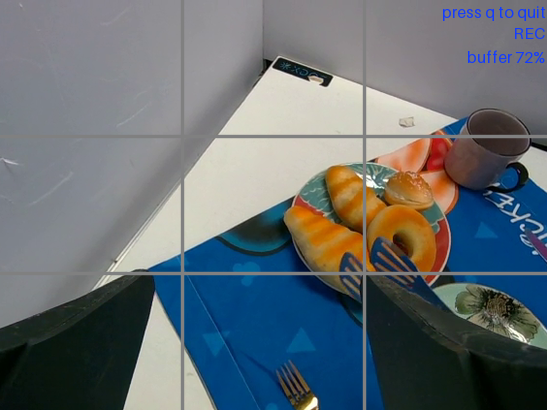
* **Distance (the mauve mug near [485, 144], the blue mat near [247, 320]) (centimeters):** 42.8
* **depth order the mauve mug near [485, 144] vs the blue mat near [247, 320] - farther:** mauve mug
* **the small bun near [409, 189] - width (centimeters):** 6.1
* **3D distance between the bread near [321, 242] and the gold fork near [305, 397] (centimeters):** 17.7
